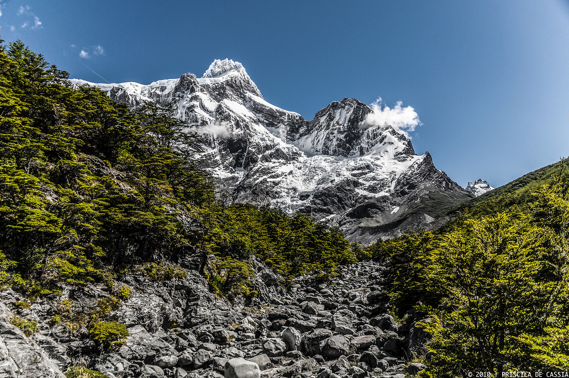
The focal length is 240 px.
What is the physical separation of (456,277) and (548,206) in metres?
11.1

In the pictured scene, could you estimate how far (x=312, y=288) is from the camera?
37281 millimetres

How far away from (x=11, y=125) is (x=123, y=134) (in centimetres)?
991

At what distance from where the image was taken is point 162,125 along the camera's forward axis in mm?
30422

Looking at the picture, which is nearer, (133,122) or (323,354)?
(323,354)

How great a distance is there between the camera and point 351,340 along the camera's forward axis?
17016 millimetres

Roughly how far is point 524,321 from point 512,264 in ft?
6.54

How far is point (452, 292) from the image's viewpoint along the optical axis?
1029cm

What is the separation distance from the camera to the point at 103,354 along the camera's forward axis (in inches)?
497

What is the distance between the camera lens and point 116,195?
62.0 feet

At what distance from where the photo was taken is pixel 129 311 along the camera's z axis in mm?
15992

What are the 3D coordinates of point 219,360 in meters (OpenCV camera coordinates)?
(-3.71, 9.81, 13.55)

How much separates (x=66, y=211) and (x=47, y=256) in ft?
9.56

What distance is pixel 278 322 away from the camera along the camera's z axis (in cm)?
2144

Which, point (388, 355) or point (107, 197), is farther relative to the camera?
point (107, 197)

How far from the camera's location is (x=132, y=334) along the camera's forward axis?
14.9 metres

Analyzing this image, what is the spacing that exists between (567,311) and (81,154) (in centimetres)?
3111

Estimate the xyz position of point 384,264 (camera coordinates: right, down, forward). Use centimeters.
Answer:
(2793, 2096, 6600)

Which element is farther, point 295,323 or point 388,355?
point 295,323

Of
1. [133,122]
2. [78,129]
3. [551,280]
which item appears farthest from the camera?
[133,122]

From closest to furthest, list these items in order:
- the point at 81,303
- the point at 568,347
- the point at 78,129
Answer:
the point at 568,347, the point at 81,303, the point at 78,129

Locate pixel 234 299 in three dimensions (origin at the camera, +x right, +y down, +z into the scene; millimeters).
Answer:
(-5290, 11756, 25312)

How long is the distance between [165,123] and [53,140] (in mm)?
15493
